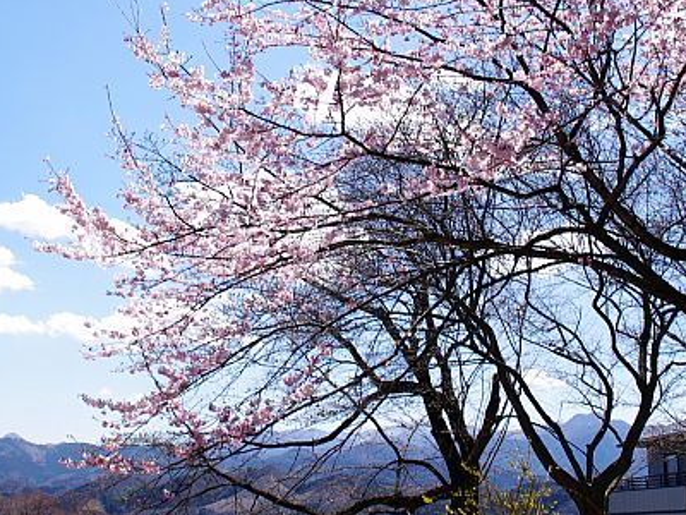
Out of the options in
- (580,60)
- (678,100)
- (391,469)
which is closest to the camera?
(580,60)

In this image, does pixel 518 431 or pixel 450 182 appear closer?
pixel 450 182

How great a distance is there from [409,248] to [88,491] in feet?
14.2

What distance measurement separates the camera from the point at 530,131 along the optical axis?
261 inches

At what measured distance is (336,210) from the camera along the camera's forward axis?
683 cm

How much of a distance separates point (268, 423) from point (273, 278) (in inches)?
54.9

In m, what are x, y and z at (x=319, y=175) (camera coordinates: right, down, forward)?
(-0.18, -0.63, 6.79)

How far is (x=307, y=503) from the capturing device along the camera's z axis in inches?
426

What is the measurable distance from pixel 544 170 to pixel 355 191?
2.45m

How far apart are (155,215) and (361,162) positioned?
91.9 inches

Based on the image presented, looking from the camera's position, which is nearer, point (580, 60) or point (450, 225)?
point (580, 60)

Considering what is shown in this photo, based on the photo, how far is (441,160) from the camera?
23.8 ft

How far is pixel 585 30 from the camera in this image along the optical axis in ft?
20.7

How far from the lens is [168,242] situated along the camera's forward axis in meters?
7.14

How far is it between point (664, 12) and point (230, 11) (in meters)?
3.35

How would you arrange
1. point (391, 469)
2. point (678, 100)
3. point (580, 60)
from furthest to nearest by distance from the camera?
point (391, 469)
point (678, 100)
point (580, 60)

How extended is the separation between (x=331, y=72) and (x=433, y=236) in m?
1.38

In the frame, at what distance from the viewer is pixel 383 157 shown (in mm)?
5988

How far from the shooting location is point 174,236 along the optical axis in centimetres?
715

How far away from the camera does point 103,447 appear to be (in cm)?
871

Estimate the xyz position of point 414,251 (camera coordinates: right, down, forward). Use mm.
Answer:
(643, -56, 7950)

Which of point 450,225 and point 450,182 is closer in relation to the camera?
point 450,182

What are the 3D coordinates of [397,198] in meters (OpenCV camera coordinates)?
(0.44, -0.48, 7.09)
